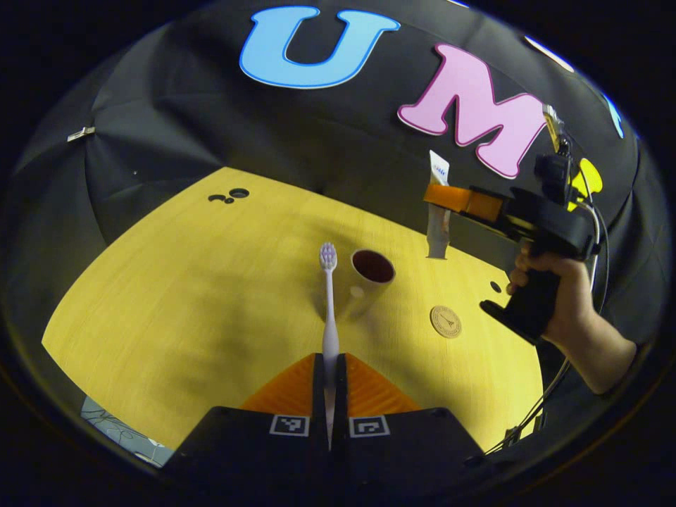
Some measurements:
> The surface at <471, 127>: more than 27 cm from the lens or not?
yes
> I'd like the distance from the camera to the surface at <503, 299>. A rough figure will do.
58 cm
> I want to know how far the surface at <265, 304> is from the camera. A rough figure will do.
33 cm
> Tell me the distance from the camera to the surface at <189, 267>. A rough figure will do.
33 cm
